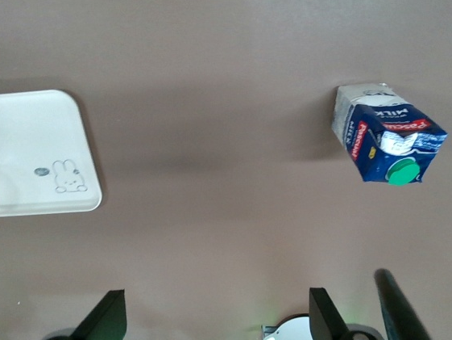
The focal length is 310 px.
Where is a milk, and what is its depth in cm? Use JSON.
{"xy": [385, 134], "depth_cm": 31.3}
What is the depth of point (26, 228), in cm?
61.6
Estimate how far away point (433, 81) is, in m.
0.48
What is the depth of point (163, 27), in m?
0.46
